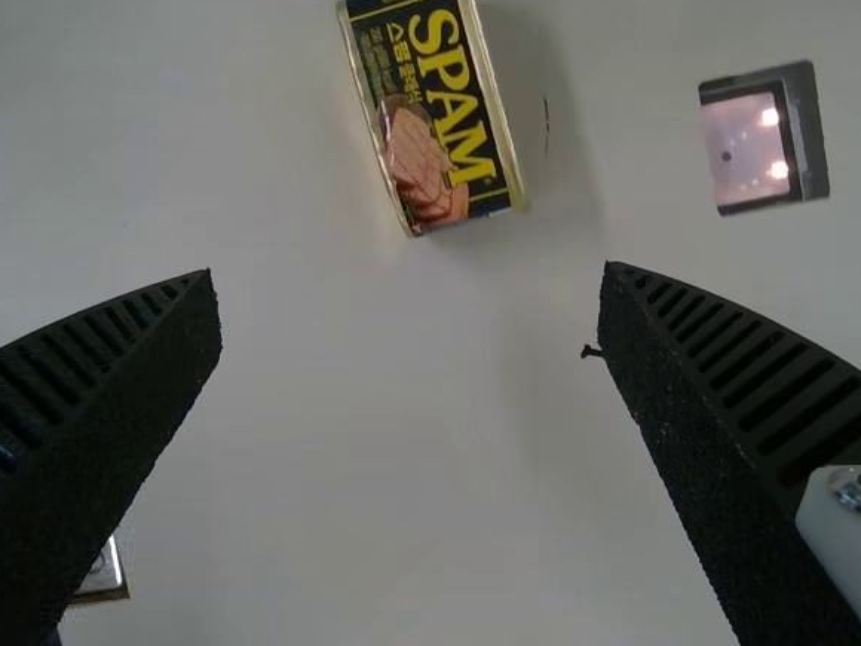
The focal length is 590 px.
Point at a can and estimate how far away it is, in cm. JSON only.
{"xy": [432, 103], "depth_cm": 21.6}
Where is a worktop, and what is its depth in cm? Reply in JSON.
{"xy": [342, 425], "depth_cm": 28.4}
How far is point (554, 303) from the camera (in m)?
0.28
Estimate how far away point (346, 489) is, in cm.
28.6
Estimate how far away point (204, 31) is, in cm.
27.1
